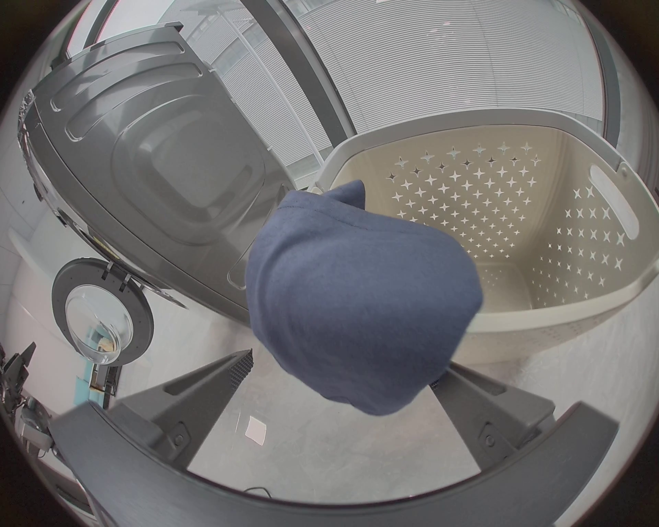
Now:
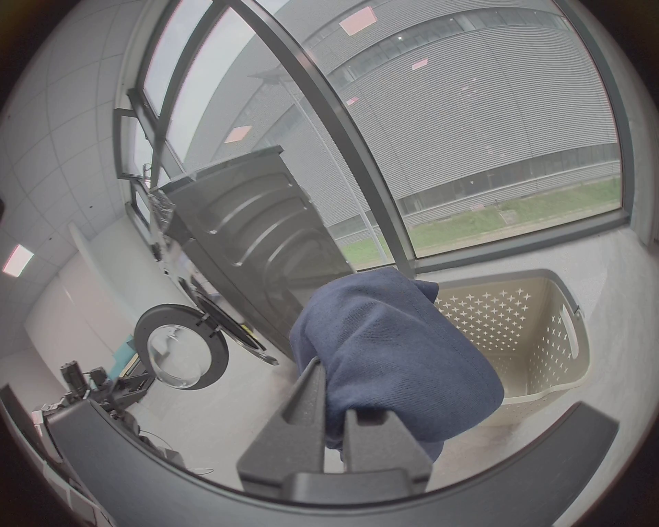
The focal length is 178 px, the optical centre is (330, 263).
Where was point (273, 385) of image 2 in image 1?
[213, 338]
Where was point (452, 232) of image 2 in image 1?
hidden
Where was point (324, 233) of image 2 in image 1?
[228, 107]
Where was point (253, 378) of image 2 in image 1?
[195, 335]
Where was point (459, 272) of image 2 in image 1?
hidden
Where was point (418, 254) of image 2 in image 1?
hidden
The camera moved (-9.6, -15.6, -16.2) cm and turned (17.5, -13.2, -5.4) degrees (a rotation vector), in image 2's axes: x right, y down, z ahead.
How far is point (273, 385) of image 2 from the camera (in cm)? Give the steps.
Match in image 1: (213, 338)
Lens distortion: too large to triangulate
Depth by eye ≈ 80.6 cm
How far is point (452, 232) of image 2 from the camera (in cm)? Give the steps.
Match in image 1: hidden, so can't triangulate
Depth by eye ≈ 78.3 cm
